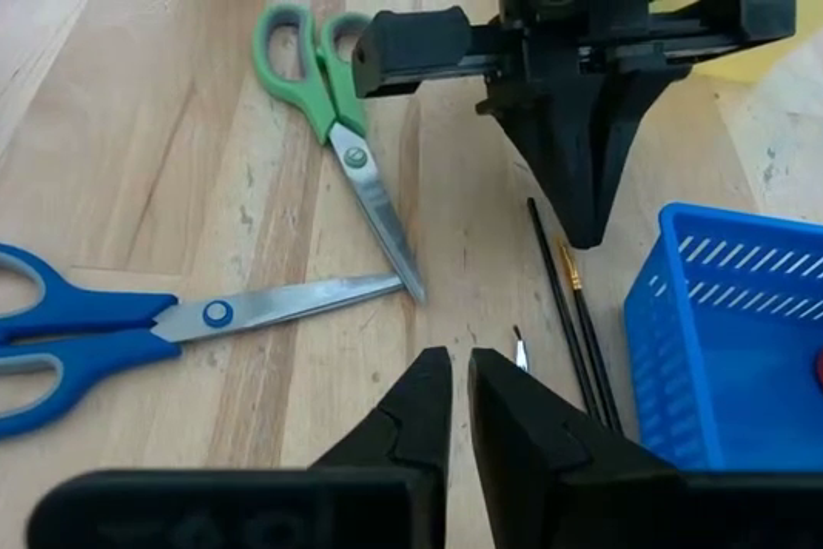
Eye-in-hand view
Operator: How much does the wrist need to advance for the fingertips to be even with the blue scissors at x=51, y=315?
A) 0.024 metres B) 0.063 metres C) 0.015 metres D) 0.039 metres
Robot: B
